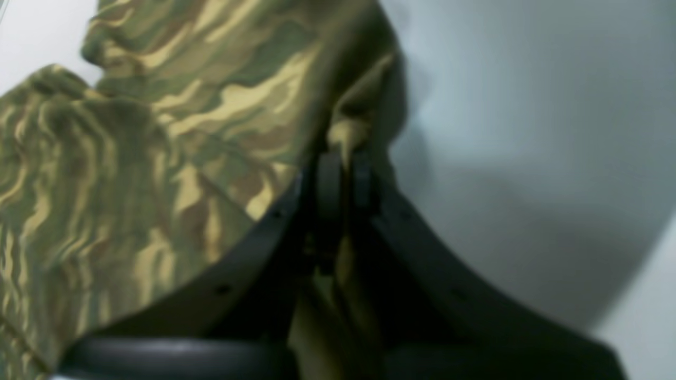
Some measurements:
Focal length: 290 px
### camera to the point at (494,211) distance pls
Around 11.0 cm.

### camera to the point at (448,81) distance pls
Around 12.2 cm.

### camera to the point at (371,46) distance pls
Around 12.5 cm.

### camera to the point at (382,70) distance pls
Around 12.4 cm.

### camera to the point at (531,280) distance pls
Around 10.3 cm.

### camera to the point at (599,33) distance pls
Around 10.2 cm.

